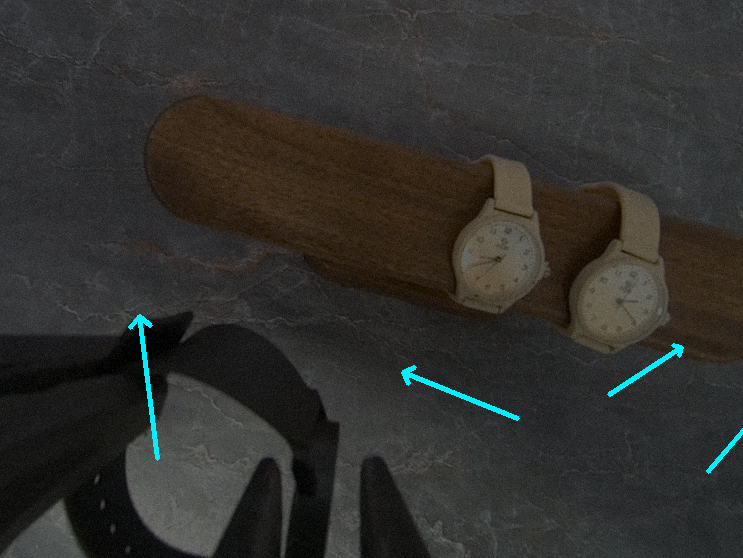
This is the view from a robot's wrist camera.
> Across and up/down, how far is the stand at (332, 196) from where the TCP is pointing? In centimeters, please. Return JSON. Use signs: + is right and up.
{"right_cm": 0.5, "up_cm": 2.5}
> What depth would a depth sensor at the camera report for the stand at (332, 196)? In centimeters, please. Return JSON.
{"answer_cm": 17.1}
